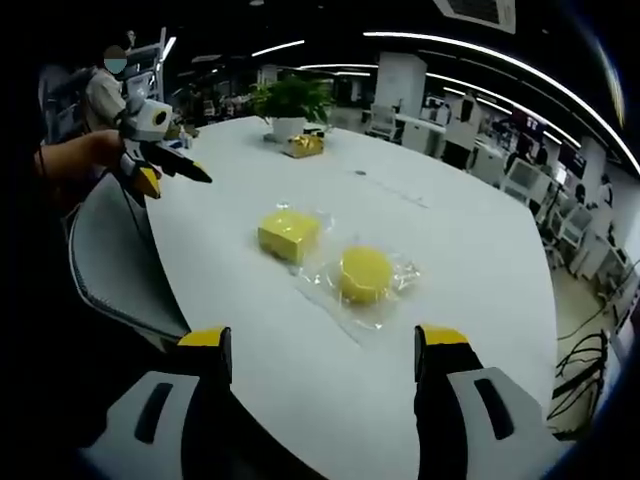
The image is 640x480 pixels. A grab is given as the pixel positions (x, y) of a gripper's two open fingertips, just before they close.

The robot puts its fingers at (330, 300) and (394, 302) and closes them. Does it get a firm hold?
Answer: No

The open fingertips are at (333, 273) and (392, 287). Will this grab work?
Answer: Yes

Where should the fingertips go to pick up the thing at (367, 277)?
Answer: [[334, 270], [392, 287]]

